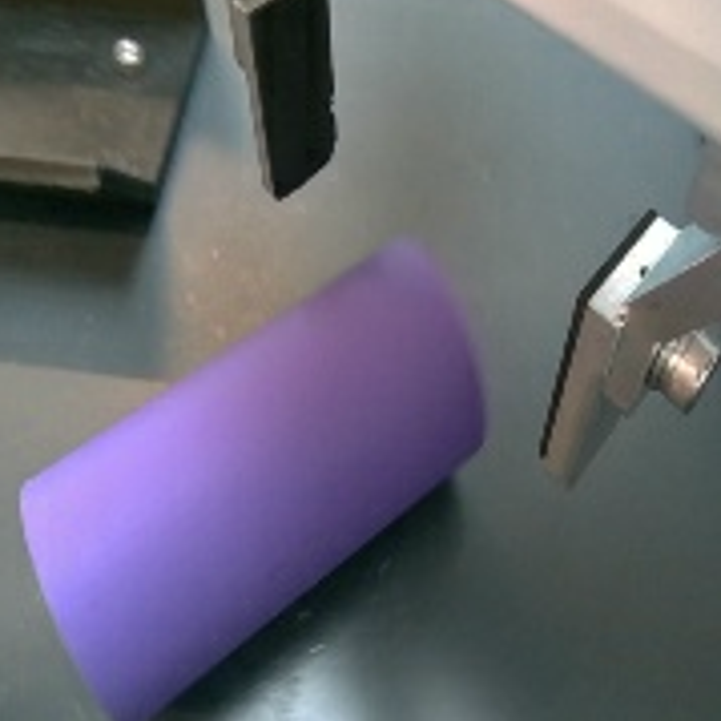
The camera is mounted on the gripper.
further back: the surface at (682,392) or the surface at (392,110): the surface at (392,110)
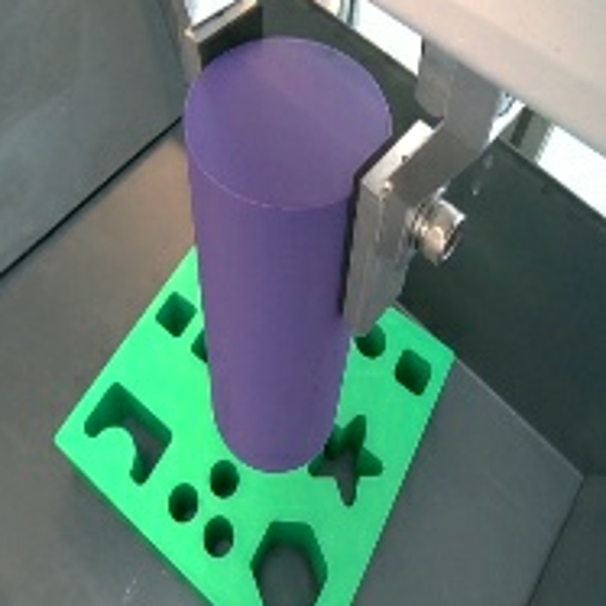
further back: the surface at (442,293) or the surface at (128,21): the surface at (128,21)
